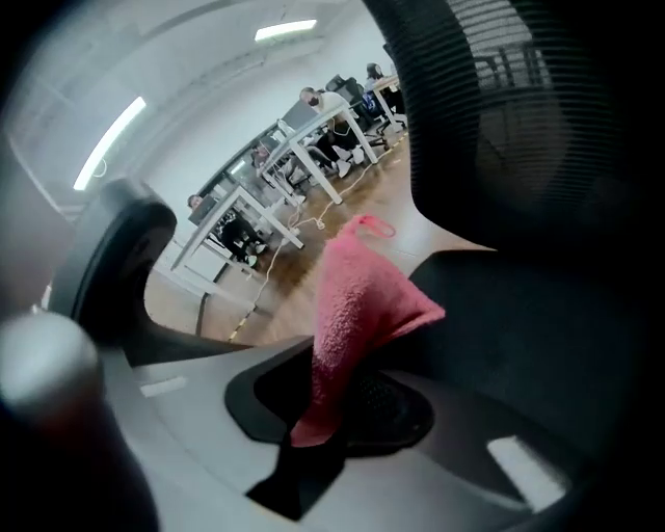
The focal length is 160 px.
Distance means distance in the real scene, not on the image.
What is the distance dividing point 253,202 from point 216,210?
0.893ft

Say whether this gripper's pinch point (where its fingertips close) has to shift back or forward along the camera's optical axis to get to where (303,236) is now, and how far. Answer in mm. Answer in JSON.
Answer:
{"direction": "forward", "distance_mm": 1384}

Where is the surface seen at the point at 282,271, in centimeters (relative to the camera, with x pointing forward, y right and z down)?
(134.6, -45.7, 7.7)

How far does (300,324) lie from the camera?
2.782 ft

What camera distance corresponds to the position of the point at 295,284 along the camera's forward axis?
1113 millimetres

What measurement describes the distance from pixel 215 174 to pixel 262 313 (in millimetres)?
3009

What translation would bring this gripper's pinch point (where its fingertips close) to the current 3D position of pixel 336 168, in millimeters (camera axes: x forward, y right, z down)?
(1845, 40, -1342)

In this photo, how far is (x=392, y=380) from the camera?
60 millimetres

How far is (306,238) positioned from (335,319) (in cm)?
140.6

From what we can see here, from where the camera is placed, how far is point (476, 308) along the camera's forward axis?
8.7 centimetres

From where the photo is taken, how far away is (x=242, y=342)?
109.2 cm

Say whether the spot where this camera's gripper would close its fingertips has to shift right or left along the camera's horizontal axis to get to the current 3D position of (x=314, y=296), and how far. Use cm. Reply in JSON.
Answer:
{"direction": "left", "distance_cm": 10.9}

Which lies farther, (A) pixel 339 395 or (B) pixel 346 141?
(B) pixel 346 141

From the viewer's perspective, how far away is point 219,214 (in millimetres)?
958

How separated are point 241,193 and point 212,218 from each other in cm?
27.8

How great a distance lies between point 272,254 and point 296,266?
0.652 m

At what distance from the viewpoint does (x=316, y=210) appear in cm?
170.0

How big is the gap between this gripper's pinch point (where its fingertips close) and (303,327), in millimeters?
796

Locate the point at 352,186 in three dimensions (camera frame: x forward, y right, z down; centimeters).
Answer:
(150.8, 19.6, -78.7)

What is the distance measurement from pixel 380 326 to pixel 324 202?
1.791m

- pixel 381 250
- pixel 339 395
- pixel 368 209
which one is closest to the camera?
pixel 339 395

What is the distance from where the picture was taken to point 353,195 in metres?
1.377

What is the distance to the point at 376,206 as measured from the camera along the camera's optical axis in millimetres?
1064

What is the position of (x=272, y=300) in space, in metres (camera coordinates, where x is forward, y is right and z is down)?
(1.171, -0.481, 0.299)

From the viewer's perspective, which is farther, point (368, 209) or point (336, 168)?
point (336, 168)

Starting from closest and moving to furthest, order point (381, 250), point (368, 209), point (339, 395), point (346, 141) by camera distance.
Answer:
point (339, 395), point (381, 250), point (368, 209), point (346, 141)

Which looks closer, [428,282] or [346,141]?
[428,282]
